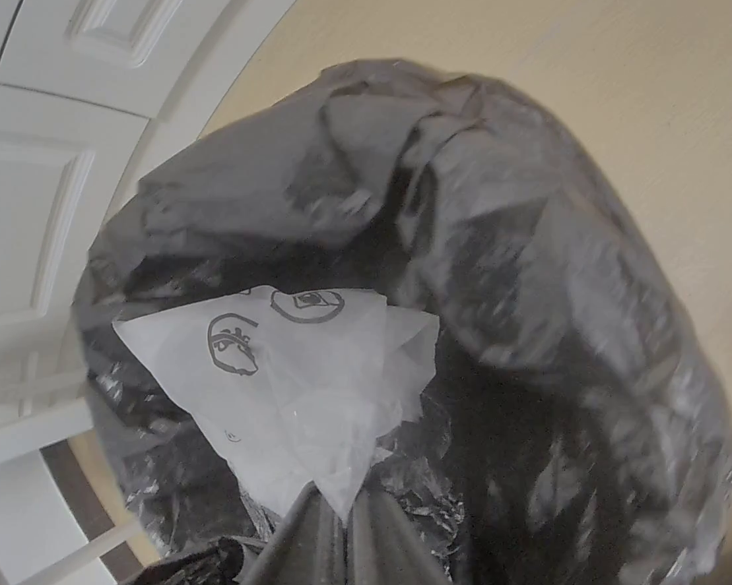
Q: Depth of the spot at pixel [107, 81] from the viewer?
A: 24.5 cm
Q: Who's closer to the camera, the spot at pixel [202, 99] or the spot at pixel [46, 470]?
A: the spot at pixel [202, 99]
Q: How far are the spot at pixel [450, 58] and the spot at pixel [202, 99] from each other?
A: 28.7 cm
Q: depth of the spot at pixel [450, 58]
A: 27.9 cm
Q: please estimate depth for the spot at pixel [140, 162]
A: 35.8 cm
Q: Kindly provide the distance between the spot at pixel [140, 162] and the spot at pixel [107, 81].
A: 12.5 cm
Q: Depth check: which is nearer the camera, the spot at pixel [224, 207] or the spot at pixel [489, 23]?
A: the spot at pixel [224, 207]
